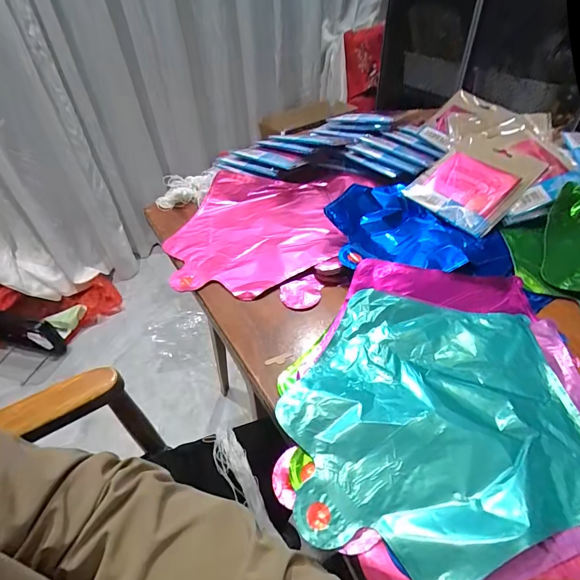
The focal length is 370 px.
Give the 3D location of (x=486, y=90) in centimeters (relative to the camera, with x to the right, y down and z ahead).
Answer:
(85.7, -87.0, 159.9)

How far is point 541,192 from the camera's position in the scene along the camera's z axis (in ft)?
1.532

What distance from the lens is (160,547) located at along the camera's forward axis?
212 mm

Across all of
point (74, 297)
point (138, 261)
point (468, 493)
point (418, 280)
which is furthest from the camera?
point (138, 261)

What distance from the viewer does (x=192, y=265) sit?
1.429ft

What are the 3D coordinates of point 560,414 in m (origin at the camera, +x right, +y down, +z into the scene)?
(0.212, 0.097, 0.286)

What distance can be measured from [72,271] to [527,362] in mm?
1640

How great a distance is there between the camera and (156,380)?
1.274 meters

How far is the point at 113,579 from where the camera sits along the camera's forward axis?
0.677 ft

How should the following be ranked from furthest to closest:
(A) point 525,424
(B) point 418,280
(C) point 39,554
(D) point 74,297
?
(D) point 74,297 > (B) point 418,280 > (A) point 525,424 > (C) point 39,554

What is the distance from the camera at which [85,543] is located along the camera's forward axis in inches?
8.47

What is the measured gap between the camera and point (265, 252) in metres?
0.443

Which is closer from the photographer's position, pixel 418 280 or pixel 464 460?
pixel 464 460

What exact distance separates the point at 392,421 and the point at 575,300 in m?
0.248

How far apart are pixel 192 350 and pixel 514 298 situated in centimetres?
111.9

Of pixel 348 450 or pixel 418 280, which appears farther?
pixel 418 280

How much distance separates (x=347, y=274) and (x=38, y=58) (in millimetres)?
1292

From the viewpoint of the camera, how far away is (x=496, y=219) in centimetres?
45.6

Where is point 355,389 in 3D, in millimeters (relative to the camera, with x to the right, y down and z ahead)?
(55, 83, 308)

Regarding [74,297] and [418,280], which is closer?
[418,280]

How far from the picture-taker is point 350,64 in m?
2.130

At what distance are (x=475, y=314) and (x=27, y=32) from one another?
4.624 feet

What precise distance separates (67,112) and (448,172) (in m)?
1.323
